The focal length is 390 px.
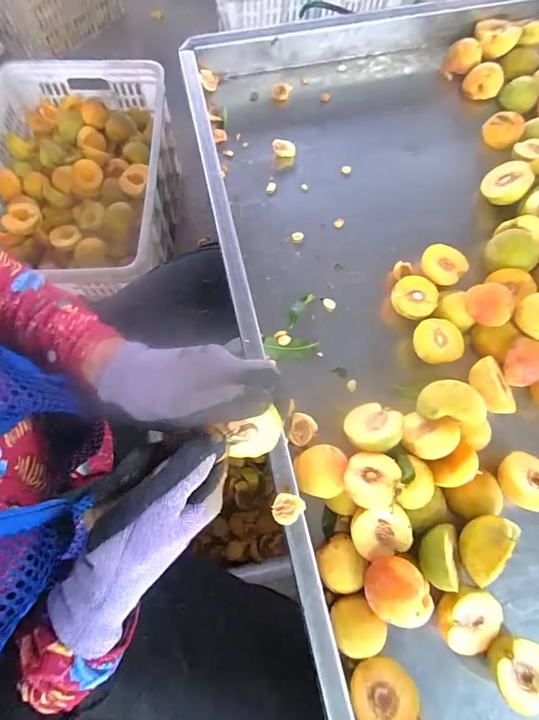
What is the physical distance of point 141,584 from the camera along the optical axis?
10.19 inches

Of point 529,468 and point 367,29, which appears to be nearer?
point 529,468

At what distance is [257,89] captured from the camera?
0.597m

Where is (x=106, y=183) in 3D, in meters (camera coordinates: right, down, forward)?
(-0.342, -0.370, 0.780)

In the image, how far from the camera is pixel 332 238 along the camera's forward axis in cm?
53.6

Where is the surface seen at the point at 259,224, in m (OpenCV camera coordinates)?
(-0.016, -0.189, 0.532)

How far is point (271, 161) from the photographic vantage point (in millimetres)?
564

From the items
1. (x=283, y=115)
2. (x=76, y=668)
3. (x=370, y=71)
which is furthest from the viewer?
(x=370, y=71)

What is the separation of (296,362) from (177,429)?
0.226m

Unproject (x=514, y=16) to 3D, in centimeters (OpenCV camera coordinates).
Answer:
(39.8, -56.2, 63.8)

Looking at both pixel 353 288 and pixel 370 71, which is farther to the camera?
pixel 370 71

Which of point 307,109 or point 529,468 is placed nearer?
point 529,468

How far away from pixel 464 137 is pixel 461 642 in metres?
0.662

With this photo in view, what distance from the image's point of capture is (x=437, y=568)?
388 millimetres

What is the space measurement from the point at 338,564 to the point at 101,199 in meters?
0.783

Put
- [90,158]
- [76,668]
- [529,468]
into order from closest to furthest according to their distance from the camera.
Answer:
1. [76,668]
2. [529,468]
3. [90,158]

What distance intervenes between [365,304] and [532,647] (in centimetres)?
38.7

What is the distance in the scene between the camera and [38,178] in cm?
78.0

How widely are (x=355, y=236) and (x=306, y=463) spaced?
0.313m

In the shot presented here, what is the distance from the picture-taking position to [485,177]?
0.558 metres

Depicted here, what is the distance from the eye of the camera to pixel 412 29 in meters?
0.612

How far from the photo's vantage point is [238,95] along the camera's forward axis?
0.593m

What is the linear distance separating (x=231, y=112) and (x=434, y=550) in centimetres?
63.8
